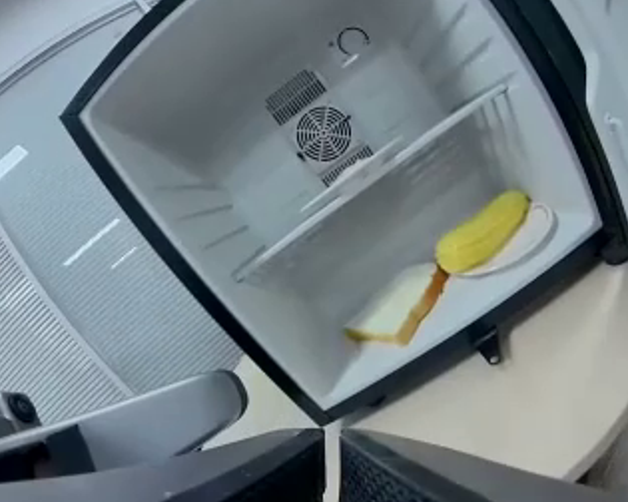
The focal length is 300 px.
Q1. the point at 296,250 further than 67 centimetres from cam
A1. No.

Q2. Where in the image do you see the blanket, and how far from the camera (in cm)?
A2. Can't see any blanket.

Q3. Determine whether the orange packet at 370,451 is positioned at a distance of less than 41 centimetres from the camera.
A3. Can't see any orange packet.

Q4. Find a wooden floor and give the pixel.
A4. No wooden floor visible.

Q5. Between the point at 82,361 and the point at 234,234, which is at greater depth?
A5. point at 82,361

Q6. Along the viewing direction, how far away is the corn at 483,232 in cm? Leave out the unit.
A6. 31.8

